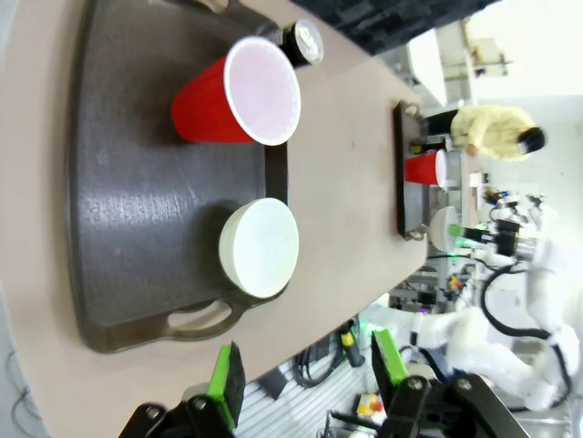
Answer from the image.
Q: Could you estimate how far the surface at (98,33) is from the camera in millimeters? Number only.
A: 252
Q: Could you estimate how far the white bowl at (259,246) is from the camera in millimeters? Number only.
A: 381
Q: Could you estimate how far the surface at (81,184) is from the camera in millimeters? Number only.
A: 263
